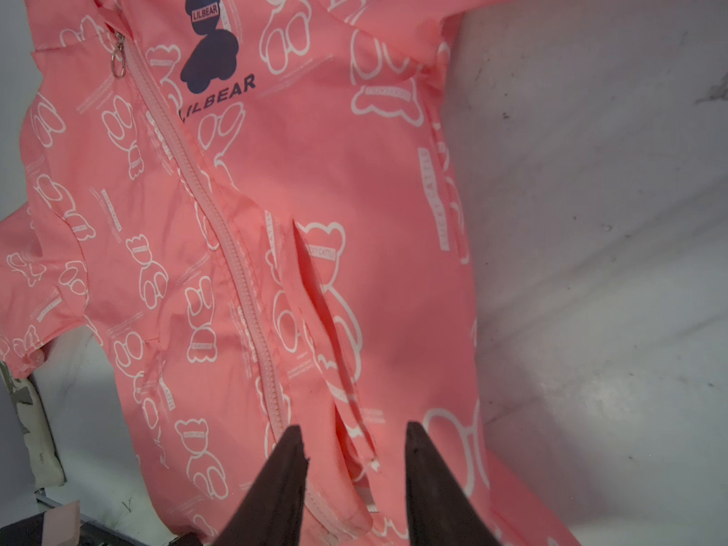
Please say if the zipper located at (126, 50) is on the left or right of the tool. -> left
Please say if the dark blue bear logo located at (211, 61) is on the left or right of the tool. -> left
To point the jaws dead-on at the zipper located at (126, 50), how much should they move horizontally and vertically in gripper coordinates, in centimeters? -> left: 17.6; up: 12.5
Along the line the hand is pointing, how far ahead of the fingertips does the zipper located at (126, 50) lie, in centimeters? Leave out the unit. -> 21.7
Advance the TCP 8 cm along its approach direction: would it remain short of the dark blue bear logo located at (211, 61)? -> yes
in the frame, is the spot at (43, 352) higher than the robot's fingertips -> yes
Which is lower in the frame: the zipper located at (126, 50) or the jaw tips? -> the jaw tips
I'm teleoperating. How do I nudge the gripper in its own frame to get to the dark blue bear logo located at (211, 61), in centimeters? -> left: 9.0; up: 11.2; forward: 16.4
